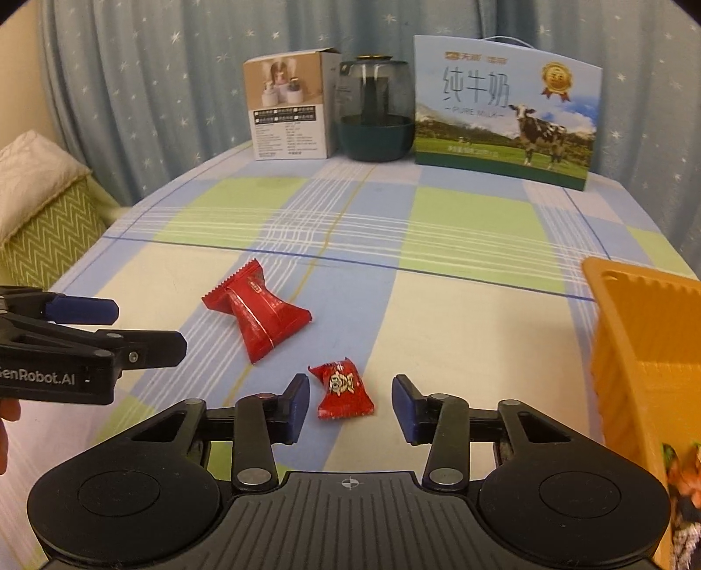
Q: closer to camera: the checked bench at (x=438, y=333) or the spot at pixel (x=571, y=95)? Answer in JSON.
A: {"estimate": "checked bench at (x=438, y=333)"}
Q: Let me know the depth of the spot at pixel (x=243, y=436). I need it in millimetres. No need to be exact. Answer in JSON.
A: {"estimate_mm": 70}
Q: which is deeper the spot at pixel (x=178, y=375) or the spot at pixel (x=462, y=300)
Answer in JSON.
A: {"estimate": "spot at pixel (x=462, y=300)"}
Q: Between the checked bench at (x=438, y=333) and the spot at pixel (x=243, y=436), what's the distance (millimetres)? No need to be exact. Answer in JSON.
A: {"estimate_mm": 166}
